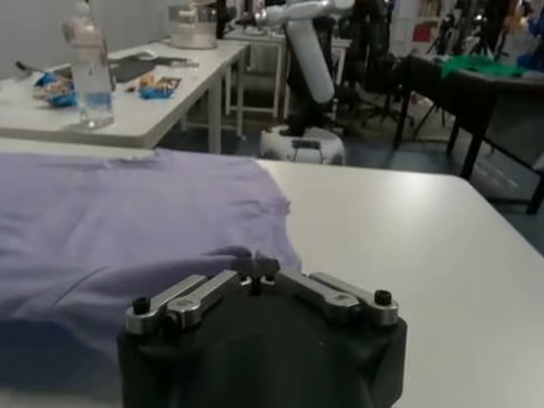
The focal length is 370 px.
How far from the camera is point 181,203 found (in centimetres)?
49.4

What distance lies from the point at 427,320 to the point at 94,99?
2.329 feet

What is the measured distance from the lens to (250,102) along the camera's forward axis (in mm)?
4062

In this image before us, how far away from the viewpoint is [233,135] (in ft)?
10.554

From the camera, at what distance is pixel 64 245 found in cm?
39.4

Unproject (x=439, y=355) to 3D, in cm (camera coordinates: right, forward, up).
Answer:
(13.9, 30.5, -12.6)

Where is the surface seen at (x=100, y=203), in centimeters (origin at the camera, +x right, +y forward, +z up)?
(-22.7, 47.9, 0.1)

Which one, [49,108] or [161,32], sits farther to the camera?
[161,32]

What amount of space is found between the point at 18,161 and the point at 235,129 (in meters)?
2.879

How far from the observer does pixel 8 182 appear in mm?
514

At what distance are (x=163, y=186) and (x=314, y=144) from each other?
1867 mm

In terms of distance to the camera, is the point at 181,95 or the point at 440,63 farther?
the point at 440,63

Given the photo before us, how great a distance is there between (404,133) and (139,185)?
11.222 feet

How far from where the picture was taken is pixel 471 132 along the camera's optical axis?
6.881 feet

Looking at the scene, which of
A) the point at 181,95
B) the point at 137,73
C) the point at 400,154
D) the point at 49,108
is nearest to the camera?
the point at 49,108

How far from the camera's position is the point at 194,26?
2.097 m

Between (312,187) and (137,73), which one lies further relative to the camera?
(137,73)

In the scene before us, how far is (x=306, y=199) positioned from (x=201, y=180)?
16.3 cm

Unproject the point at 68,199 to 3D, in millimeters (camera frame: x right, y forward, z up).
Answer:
(-274, 485, 7)

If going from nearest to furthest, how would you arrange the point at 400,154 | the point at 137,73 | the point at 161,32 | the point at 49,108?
the point at 49,108 → the point at 137,73 → the point at 400,154 → the point at 161,32

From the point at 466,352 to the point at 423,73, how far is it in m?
2.606

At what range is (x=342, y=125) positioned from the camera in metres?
3.563

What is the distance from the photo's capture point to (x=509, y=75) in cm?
205.6
